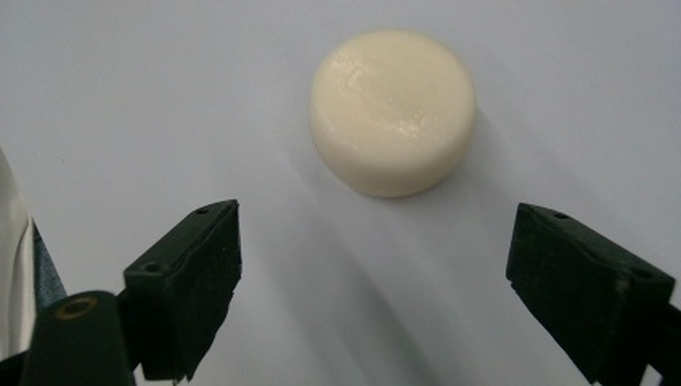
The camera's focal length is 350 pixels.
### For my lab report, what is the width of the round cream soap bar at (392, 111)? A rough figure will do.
62 mm

